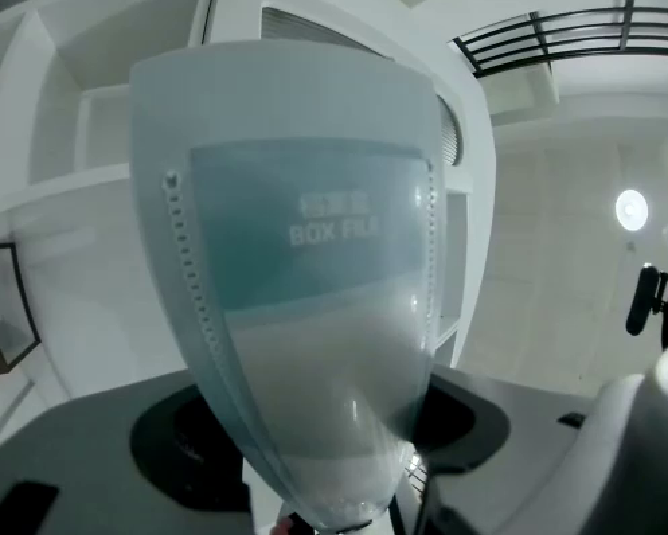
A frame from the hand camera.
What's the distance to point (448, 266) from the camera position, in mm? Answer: 595 mm
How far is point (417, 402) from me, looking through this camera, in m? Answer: 0.079 m
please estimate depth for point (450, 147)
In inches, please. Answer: 16.4 in
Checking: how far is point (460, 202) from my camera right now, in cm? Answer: 53.1 cm
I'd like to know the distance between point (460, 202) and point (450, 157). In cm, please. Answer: 16.0 cm
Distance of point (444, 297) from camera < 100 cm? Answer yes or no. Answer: yes
